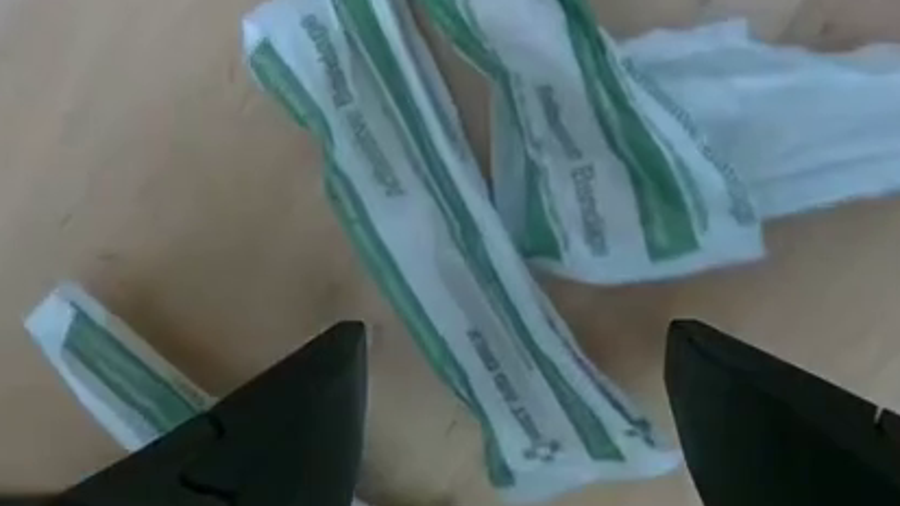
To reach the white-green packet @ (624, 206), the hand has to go right.
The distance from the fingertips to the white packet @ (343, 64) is 4.9 centimeters.
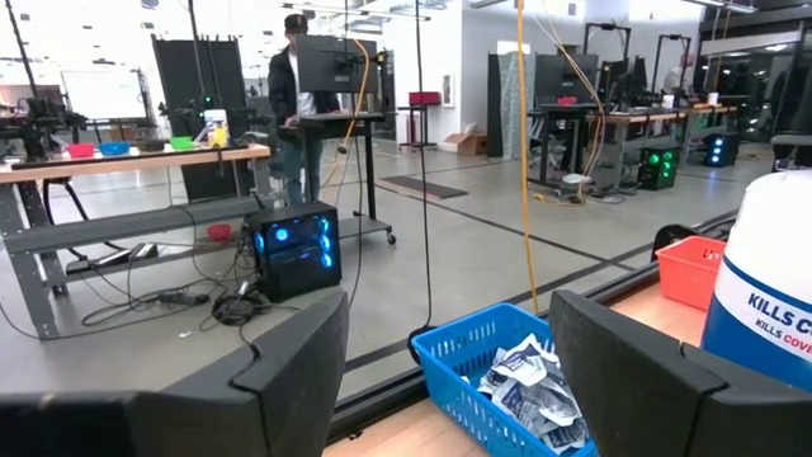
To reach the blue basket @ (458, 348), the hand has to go right.
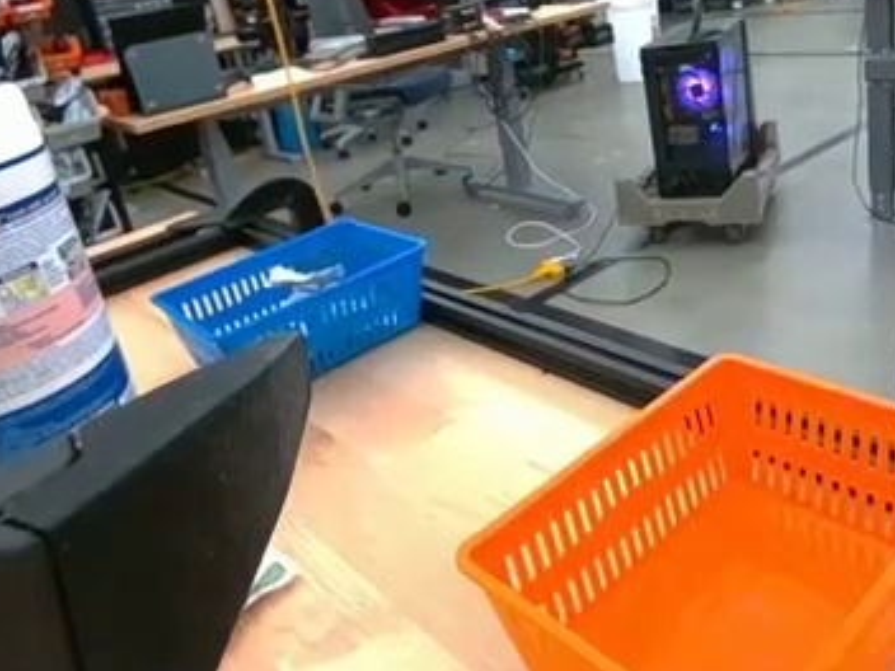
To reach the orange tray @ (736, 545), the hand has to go right.
